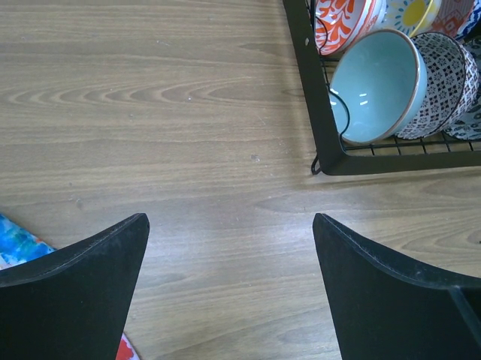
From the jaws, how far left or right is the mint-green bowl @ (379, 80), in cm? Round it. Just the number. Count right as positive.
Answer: 16
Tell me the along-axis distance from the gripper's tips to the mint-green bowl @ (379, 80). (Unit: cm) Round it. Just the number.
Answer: 22
